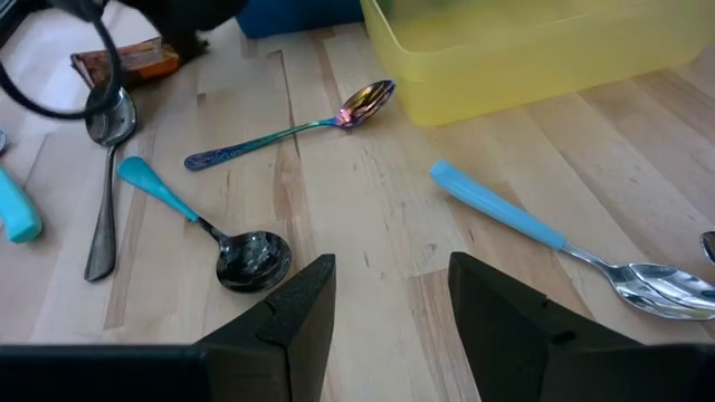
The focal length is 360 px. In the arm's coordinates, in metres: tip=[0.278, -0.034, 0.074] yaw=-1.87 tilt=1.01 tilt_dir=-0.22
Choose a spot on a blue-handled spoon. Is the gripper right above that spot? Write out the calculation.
Blue-handled spoon: pixel (201, 223)
Where the gripper would land: (405, 352)
Offset right in the image ≈ -0.129 m
Offset up in the image ≈ 0.085 m
Image right, in the arm's axes = (cos(yaw), sin(yaw)) = (cos(-1.87), sin(-1.87)) = (-0.295, -0.956)
Image up, in the arm's axes = (-sin(yaw), cos(yaw)) = (0.956, -0.295)
Move = offset right × image right + offset up × image up = -0.129 × (-0.295, -0.956) + 0.085 × (0.956, -0.295) = (0.119, 0.098) m
Goal = tip + move = (0.278, -0.034) + (0.119, 0.098) = (0.397, 0.064) m
Distance to move = √(0.119² + 0.098²) = 0.154 m
Lined up (within 0.02 m)? 0.154 ≥ 0.02, so no
